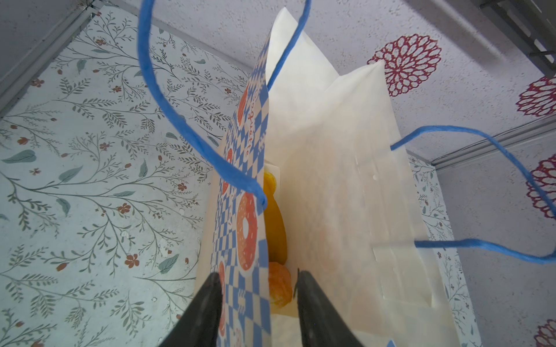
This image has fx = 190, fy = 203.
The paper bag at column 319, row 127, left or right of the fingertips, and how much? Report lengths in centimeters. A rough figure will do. 9 cm right, roughly.
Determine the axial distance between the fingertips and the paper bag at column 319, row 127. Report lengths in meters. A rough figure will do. 0.21 m along the approach axis.
